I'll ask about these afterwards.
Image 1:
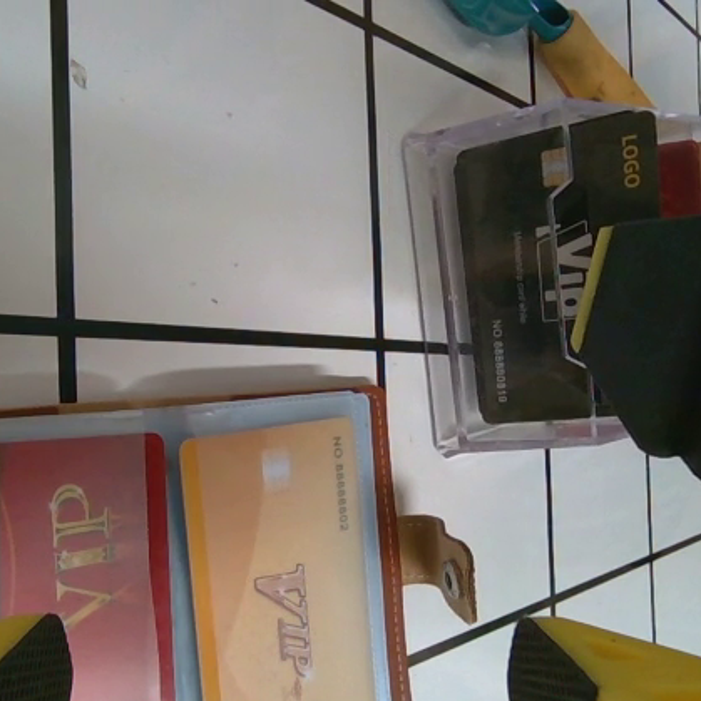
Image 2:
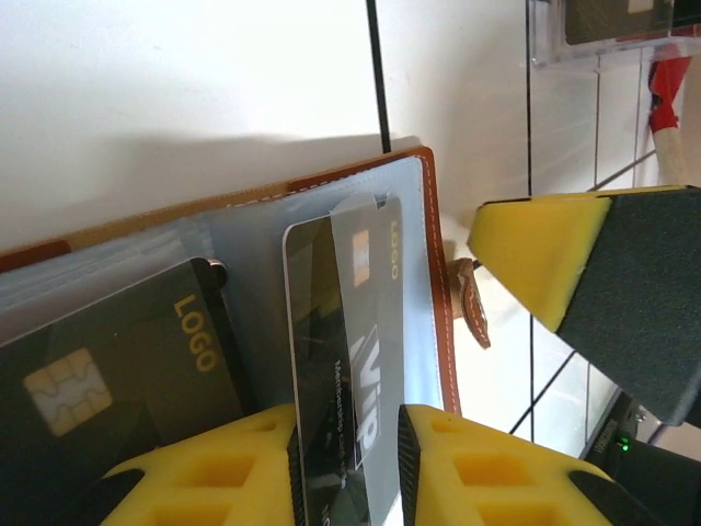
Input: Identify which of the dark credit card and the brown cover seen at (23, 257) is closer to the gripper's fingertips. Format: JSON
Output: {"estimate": "dark credit card"}
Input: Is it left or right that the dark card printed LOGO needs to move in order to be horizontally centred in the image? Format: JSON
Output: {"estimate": "right"}
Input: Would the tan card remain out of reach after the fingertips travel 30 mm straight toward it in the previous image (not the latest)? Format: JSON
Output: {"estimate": true}
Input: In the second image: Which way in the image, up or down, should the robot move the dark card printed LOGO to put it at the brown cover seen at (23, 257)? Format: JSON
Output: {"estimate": "up"}
